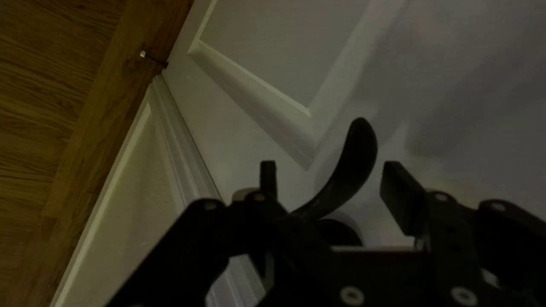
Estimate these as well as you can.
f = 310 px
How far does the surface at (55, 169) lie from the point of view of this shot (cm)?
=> The z-distance from the camera to the surface at (55, 169) is 98.5cm.
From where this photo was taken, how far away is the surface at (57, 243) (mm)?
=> The z-distance from the camera to the surface at (57, 243) is 1093mm.
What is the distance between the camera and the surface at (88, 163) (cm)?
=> The surface at (88, 163) has a depth from the camera of 102.0cm.
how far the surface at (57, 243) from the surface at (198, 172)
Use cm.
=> The vector from the surface at (57, 243) to the surface at (198, 172) has a length of 94.3cm.
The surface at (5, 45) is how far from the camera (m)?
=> Relative to the camera, the surface at (5, 45) sits at a depth of 0.810m.
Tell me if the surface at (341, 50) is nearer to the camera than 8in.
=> no
